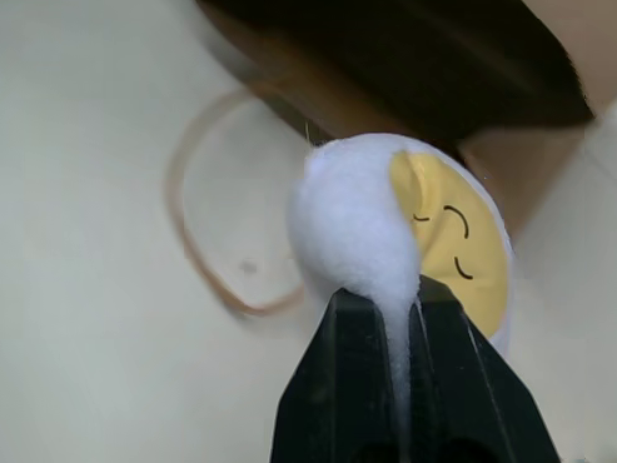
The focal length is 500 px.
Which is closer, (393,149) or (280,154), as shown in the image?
(393,149)

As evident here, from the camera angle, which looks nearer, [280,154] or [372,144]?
[372,144]

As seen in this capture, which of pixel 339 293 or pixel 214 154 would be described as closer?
pixel 339 293

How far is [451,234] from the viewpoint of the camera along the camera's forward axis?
0.109 meters

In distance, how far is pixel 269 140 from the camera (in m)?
0.245

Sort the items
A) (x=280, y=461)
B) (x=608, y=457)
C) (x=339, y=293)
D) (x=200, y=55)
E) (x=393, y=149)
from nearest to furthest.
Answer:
1. (x=280, y=461)
2. (x=339, y=293)
3. (x=393, y=149)
4. (x=608, y=457)
5. (x=200, y=55)

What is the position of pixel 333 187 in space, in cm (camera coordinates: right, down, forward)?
(0.5, -0.9, 10.2)

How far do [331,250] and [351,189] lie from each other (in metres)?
0.016

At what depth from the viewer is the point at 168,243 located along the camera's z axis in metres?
0.209

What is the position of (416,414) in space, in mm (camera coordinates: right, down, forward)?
(15, 26, 68)

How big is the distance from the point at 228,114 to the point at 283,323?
11.0 centimetres

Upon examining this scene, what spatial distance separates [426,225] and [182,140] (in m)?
0.161

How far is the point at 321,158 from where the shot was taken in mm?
114

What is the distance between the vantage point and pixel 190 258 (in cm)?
20.8

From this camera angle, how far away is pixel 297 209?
107mm

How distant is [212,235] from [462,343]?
160mm

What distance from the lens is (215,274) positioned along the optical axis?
0.206 m

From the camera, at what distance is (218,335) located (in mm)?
194

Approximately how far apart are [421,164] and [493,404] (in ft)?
0.213

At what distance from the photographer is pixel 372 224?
0.304 feet

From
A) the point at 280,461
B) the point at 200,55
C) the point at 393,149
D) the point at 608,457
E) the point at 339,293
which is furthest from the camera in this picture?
the point at 200,55

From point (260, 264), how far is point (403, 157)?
11.0 centimetres

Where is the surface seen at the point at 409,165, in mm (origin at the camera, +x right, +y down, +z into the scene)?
(24, -15, 114)
